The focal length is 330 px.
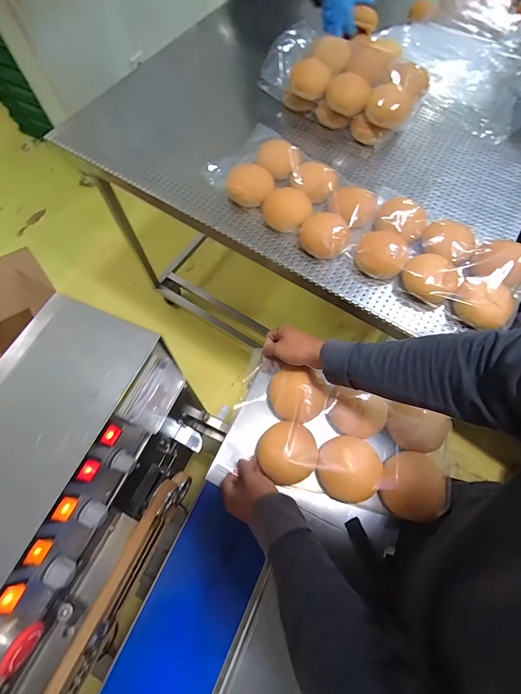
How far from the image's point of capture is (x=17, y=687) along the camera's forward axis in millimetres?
377

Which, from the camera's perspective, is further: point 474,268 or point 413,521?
point 474,268

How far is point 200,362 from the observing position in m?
1.43

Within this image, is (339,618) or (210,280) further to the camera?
(210,280)

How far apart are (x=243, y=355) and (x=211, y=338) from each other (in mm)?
172

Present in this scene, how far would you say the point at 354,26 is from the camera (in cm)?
90.6

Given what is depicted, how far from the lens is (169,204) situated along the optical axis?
708mm

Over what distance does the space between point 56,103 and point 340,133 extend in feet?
4.91

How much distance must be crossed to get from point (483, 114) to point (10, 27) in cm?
174.2

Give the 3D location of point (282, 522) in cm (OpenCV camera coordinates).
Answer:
(2.8, 22.0, 40.9)

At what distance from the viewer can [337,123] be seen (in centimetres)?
78.7

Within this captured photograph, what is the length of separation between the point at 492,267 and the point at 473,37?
0.85 meters

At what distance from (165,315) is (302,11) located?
3.722 feet

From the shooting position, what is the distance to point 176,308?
59.54 inches

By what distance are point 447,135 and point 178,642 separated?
131.1 centimetres

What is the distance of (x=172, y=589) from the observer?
2.398 feet

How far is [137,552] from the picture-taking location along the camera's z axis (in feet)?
1.47

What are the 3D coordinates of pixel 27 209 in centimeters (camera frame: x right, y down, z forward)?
(-145.9, -86.5, 204.6)

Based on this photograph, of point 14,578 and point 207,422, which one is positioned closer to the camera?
point 14,578

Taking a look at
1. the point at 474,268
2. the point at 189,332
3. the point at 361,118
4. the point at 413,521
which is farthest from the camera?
the point at 189,332

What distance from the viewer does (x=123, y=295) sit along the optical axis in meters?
1.50

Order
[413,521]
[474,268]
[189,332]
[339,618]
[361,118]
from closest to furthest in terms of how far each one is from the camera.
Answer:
[339,618] < [413,521] < [474,268] < [361,118] < [189,332]

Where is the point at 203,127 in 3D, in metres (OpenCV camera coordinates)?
(-0.223, -0.862, 1.280)
